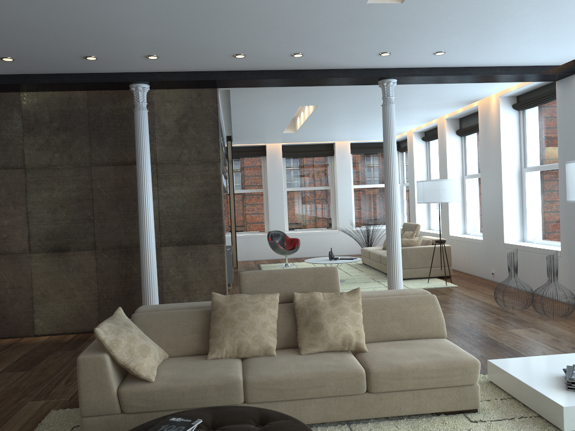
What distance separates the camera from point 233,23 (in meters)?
4.19

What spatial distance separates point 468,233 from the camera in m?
9.88

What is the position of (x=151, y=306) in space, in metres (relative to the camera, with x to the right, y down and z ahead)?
(-1.07, 0.71, 3.92)

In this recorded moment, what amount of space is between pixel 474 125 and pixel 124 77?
637 cm

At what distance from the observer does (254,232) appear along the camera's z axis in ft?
43.4

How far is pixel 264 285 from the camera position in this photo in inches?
151

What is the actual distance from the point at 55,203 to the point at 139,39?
2487mm

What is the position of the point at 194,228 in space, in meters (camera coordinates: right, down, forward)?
(-1.14, 0.16, 6.09)

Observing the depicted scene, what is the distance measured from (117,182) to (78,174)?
1.48ft

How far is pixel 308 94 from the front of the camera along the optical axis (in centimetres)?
707

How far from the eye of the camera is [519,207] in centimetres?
795

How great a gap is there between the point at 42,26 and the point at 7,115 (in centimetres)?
221

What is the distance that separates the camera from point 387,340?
3.74 meters

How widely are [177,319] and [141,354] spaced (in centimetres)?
53

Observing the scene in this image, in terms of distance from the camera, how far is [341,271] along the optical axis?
10.1 meters

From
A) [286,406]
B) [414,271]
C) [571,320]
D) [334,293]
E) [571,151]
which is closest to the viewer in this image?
[286,406]

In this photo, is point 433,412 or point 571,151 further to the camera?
point 571,151

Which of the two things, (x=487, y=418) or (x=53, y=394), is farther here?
(x=53, y=394)

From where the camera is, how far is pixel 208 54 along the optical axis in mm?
5035

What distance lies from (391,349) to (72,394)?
2557 millimetres

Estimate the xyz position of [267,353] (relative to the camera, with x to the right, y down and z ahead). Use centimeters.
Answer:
(-14, 97, 349)

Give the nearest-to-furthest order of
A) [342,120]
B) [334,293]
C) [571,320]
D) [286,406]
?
[286,406] < [334,293] < [571,320] < [342,120]

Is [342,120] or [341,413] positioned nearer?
[341,413]
